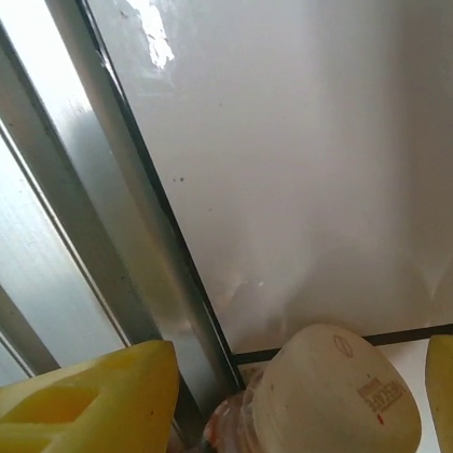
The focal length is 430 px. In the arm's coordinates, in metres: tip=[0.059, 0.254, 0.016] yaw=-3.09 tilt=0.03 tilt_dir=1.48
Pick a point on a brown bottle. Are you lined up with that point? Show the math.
Brown bottle: pixel (339, 403)
Going straight down, the gripper lands at: (300, 360)
Offset right in the picture ≈ 0.007 m
Offset up in the picture ≈ 0.005 m, ignoring height (the point only appears below the landing spot because of the viewpoint)
Picture right, in the arm's axes = (cos(yaw), sin(yaw)) = (cos(-3.09), sin(-3.09)) = (-0.999, -0.052)
Picture up, in the arm's axes = (-sin(yaw), cos(yaw)) = (0.052, -0.999)
Move = offset right · picture right + offset up · picture up = 0.007 · (-0.999, -0.052) + 0.005 · (0.052, -0.999) = (-0.007, -0.005) m
Target = tip + move = (0.059, 0.254) + (-0.007, -0.005) = (0.052, 0.249) m
Length of the move = √((-0.007)² + (-0.005)²) = 0.009 m
Lined up (within 0.02 m)? 0.009 < 0.02, so yes
